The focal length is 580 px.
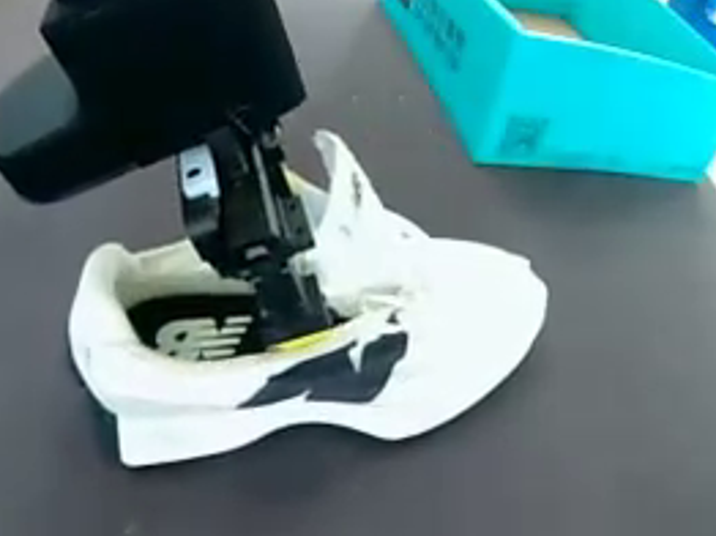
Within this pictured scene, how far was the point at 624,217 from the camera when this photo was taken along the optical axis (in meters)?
0.514

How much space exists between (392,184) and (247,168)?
30.5cm

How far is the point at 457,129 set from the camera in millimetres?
548

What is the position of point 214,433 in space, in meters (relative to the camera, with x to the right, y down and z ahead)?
(-0.077, 0.090, 0.297)

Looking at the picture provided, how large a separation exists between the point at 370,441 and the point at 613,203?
1.156 ft

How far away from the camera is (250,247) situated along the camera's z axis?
17.4 centimetres

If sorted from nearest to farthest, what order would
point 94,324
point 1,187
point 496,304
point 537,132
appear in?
1. point 94,324
2. point 496,304
3. point 1,187
4. point 537,132

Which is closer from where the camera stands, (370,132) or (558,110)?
(558,110)

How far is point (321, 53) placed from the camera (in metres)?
0.617

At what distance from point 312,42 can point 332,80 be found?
89 millimetres

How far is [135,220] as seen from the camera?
423 mm

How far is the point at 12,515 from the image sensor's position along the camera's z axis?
26.6cm

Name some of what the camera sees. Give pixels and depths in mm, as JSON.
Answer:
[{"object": "box", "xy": [550, 58], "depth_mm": 435}, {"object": "shoe", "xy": [400, 326], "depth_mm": 293}]

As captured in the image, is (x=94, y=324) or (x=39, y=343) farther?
(x=39, y=343)

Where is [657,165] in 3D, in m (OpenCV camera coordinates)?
(0.321, -0.122, 0.552)

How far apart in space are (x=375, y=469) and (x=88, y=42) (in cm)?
27.1

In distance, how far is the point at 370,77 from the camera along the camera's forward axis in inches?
23.40

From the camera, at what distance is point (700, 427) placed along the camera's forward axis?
0.378 m
